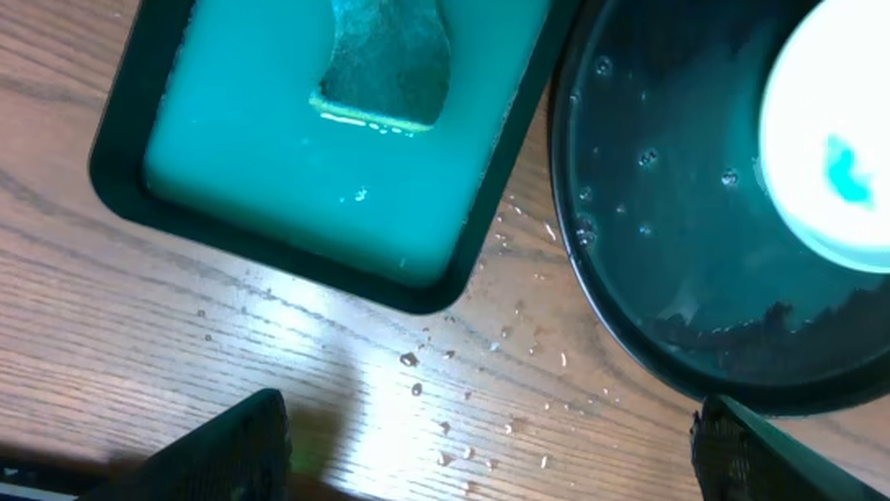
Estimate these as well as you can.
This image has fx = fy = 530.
- In order to align with the green rectangular tray located at x=245, y=118, should the arm translate left or right?
- Left
- How far ahead along the tool axis is the green rectangular tray located at x=245, y=118 from the TCP? Roughly is fine.
- 209 mm
